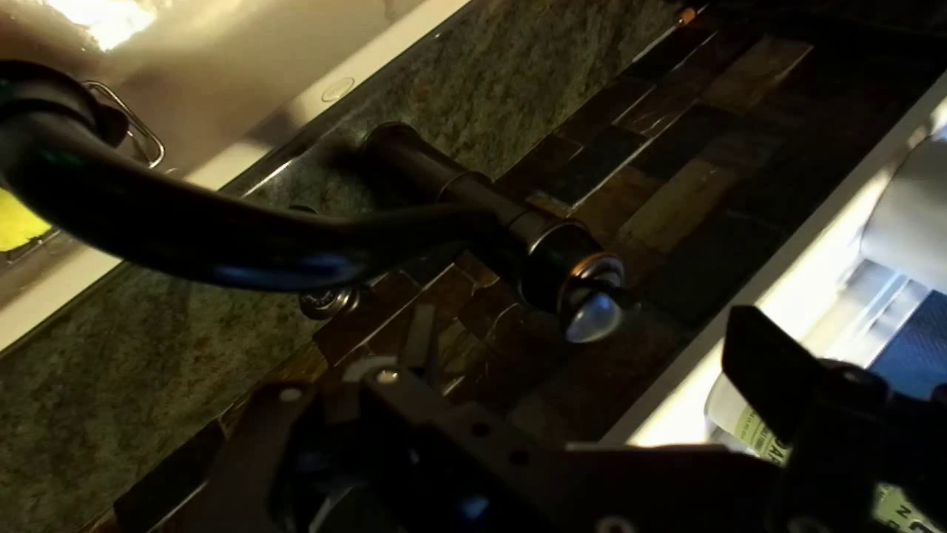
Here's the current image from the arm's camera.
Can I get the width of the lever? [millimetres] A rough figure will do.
31

